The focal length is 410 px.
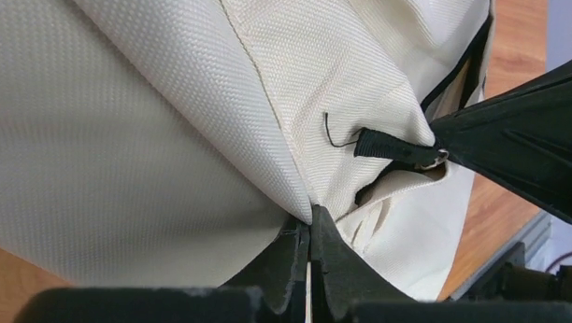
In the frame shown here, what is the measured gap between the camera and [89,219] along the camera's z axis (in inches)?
4.85

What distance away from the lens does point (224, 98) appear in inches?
4.09

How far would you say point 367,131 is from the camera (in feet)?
0.511

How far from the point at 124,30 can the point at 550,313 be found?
0.092m

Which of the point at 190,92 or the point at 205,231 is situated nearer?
the point at 190,92

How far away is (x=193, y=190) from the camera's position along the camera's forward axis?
12.9 cm

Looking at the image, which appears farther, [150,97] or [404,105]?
[404,105]

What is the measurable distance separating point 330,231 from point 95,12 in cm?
7.8

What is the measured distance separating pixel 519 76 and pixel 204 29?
583mm

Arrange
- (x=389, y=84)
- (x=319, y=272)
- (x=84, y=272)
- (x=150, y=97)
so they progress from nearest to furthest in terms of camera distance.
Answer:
1. (x=319, y=272)
2. (x=150, y=97)
3. (x=84, y=272)
4. (x=389, y=84)

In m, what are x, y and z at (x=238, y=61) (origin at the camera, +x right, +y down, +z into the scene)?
(-0.012, -0.026, 0.107)

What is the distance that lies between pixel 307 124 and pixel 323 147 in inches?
0.49

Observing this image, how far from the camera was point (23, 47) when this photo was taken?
0.299 feet

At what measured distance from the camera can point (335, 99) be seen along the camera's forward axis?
0.146m

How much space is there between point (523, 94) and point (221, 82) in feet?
0.455

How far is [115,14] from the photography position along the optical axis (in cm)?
8.8

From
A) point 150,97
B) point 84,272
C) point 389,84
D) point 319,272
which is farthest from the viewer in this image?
point 389,84

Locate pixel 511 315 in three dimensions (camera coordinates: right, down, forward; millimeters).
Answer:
(18, 13, 31)

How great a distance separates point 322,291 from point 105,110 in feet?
0.238

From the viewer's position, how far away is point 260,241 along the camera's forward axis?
0.477 ft

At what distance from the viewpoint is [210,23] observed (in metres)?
0.100

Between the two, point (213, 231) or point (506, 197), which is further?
point (506, 197)

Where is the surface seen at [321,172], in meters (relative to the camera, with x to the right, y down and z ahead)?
(0.013, 0.004, 0.150)
